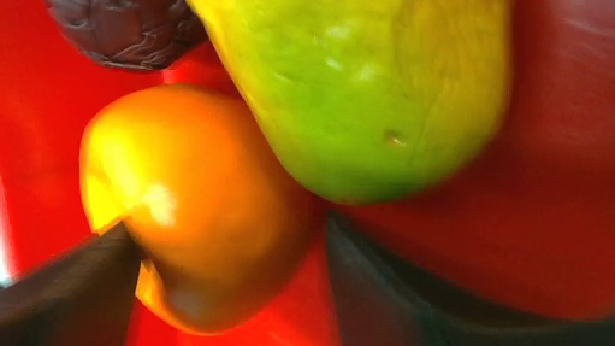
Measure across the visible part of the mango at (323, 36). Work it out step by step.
Actual size ≈ 5.4 cm
Opposite edges: (211, 36), (509, 36)
Apparent size = 509 - 211 = 298 px
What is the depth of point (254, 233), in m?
0.117
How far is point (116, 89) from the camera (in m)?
0.188
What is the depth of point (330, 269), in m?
0.135
